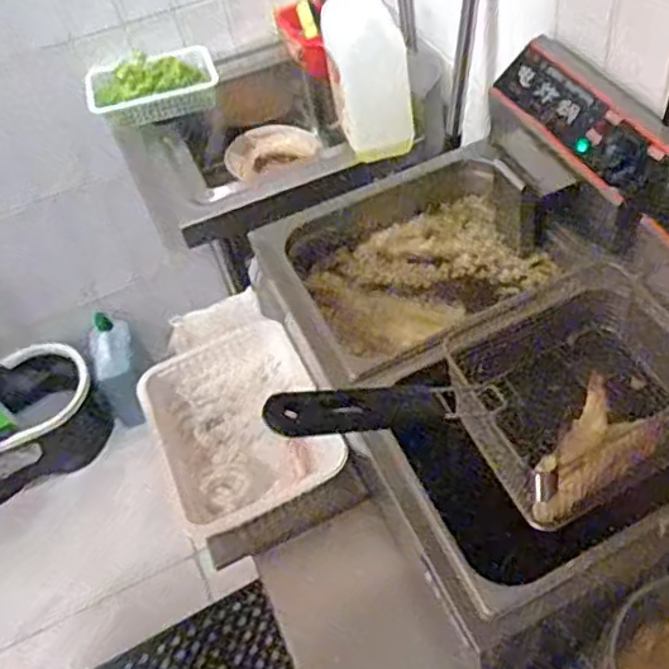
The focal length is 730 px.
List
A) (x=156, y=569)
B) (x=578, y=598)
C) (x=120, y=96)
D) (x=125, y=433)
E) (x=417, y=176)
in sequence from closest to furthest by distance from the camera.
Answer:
(x=578, y=598)
(x=417, y=176)
(x=120, y=96)
(x=156, y=569)
(x=125, y=433)

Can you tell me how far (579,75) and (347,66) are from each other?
1.446 feet

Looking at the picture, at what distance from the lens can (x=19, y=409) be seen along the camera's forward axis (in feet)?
7.167

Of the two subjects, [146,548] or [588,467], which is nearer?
[588,467]

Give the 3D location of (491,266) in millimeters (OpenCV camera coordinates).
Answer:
(200, -87, 910)

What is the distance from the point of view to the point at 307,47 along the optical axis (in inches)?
60.44

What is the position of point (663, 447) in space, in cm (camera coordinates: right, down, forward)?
(29.9, 10.2, 64.0)

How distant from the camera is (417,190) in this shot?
0.986 m

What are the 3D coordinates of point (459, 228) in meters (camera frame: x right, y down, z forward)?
(0.166, -0.141, 0.949)

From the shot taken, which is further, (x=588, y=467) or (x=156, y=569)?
(x=156, y=569)

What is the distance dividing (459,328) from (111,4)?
1081 mm

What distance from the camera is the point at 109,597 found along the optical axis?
191.4 centimetres

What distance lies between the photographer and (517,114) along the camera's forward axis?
877mm

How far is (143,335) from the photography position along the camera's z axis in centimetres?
207.9

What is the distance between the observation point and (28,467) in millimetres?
2072

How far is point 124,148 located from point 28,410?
97.7 cm

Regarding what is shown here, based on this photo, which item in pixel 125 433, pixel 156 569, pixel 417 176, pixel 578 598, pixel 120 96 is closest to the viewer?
pixel 578 598

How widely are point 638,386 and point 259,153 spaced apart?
1131 millimetres

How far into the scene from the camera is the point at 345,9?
3.741ft

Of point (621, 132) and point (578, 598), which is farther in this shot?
point (621, 132)

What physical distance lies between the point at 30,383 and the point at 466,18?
1.640m

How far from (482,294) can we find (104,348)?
1407mm

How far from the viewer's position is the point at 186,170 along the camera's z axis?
54.70 inches
